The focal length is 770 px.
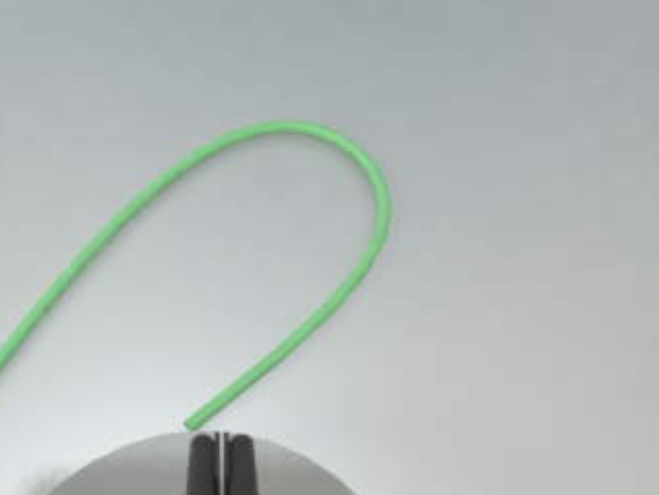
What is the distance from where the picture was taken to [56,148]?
27.8cm

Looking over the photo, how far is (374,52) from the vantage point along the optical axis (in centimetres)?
32.9

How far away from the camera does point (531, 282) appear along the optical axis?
29.3cm

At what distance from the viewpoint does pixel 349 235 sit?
0.940 feet

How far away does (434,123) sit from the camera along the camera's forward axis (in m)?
0.318

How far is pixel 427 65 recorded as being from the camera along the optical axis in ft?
1.088

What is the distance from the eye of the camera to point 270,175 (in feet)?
0.956

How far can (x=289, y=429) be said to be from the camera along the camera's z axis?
24.9cm

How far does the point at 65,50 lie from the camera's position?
0.980 ft
